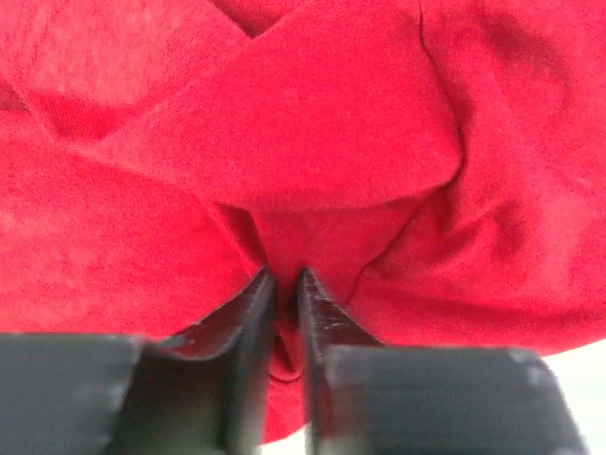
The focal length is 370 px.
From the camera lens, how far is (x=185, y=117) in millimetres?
112

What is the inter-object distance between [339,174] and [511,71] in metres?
0.068

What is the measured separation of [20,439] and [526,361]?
0.139 ft

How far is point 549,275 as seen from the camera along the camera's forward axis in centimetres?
14.9

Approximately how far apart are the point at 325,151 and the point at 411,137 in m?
0.029

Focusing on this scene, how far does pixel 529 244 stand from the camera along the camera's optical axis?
0.141 meters

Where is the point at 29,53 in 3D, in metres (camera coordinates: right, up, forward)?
(-0.079, 0.050, 0.107)

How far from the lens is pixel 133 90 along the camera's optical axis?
0.371 feet

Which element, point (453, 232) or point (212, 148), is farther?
point (453, 232)

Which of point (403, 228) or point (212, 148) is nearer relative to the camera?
point (212, 148)

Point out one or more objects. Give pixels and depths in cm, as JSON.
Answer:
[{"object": "dark red t-shirt", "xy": [313, 161], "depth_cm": 12.2}]

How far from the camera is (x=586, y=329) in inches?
6.46

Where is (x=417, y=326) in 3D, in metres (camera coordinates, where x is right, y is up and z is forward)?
(0.048, -0.041, 0.155)

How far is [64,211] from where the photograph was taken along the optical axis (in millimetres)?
126

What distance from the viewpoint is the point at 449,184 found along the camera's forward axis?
135 millimetres

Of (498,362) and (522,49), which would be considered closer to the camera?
(498,362)

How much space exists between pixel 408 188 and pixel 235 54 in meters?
0.070

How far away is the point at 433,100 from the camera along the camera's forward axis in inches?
4.85
